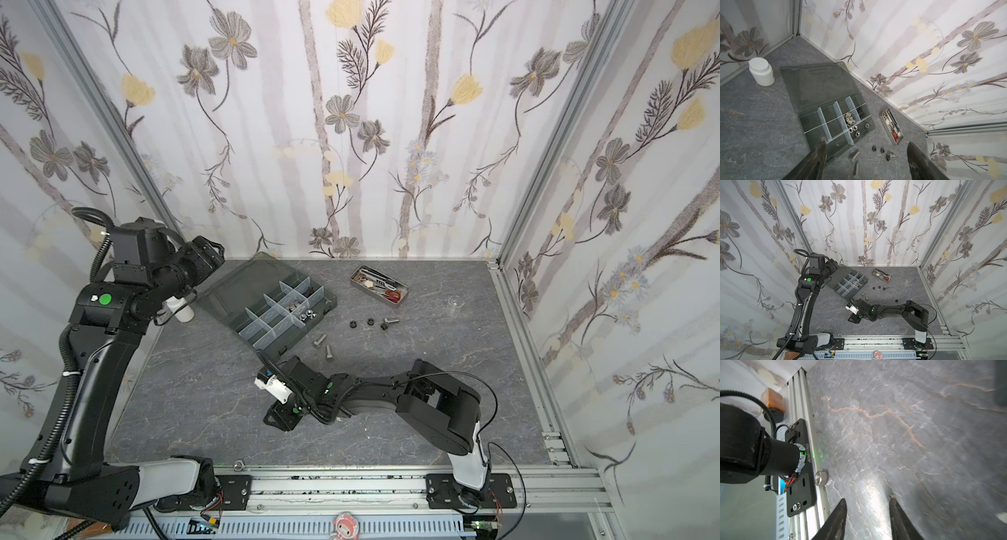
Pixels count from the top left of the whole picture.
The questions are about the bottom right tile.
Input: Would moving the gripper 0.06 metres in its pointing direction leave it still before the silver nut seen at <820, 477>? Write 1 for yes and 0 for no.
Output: 1
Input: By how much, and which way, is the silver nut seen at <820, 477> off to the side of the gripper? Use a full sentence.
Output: The arm's lateral step to align the jaws with the silver nut seen at <820, 477> is 0.081 metres to the left.
